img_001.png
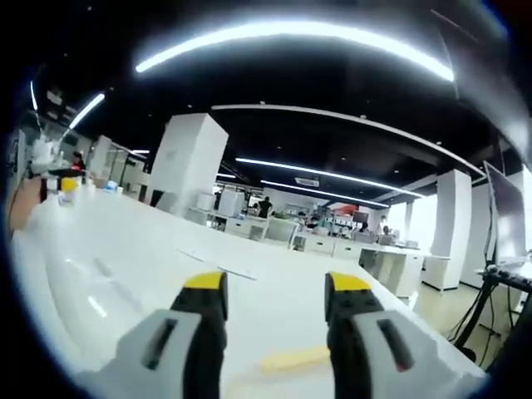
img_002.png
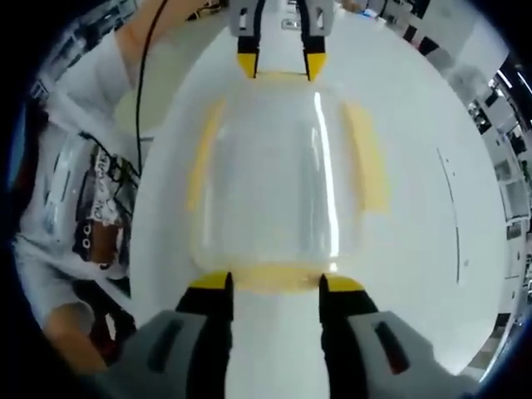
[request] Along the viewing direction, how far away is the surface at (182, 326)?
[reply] 0.05 m.
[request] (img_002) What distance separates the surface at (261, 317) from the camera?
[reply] 0.16 m.
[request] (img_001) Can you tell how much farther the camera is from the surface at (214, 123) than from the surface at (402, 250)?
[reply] 1.04 m.
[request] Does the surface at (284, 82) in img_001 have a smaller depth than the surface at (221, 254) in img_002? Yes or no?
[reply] No.
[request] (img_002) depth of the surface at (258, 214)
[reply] 0.18 m.
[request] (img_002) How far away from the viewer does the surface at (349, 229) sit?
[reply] 0.19 m.
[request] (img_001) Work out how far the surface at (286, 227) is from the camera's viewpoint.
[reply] 2.26 m.
